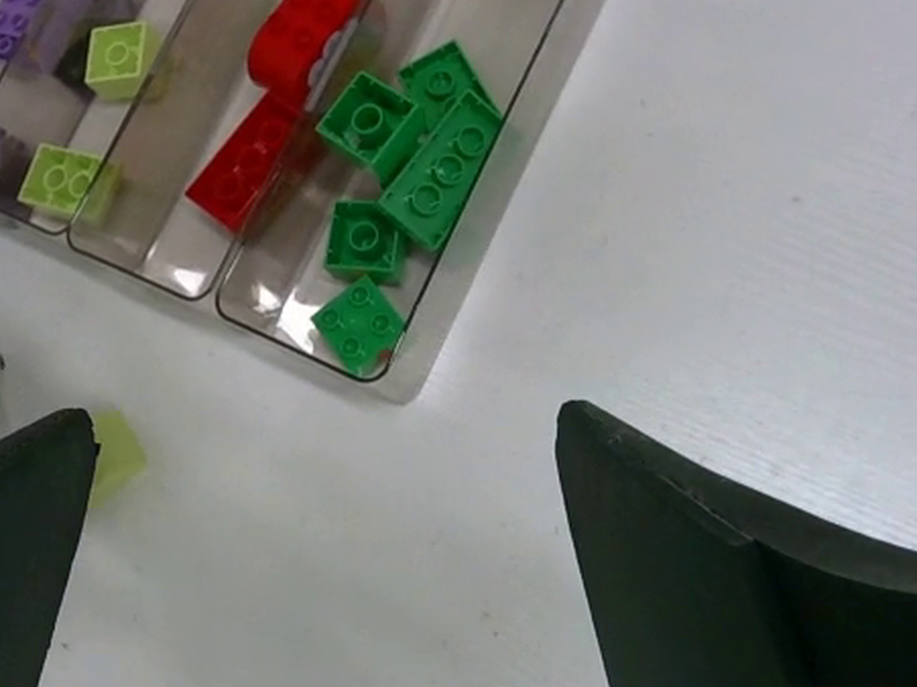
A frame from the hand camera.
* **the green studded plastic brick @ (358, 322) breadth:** 3.0cm
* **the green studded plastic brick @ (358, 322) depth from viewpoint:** 34.0cm
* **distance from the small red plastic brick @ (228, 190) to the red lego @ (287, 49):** 6.8cm
